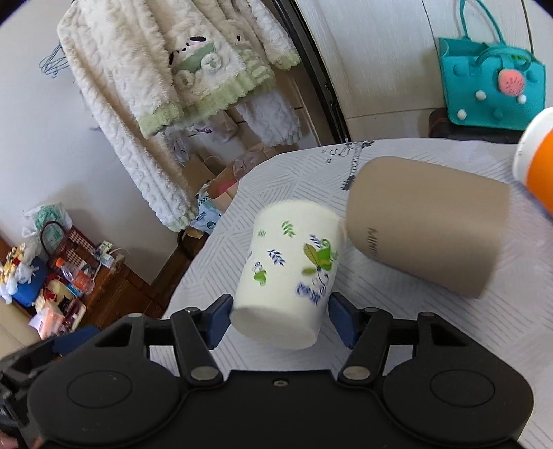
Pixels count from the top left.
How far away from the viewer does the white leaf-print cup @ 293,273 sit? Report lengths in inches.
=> About 4.7 in.
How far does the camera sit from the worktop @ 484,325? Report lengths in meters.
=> About 0.122 m.
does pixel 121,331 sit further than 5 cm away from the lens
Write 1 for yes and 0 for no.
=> 1
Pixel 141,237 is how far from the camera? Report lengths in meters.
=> About 1.218 m.
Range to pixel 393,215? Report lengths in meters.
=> About 0.136 m.
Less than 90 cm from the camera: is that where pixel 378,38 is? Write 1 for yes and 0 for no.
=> 1
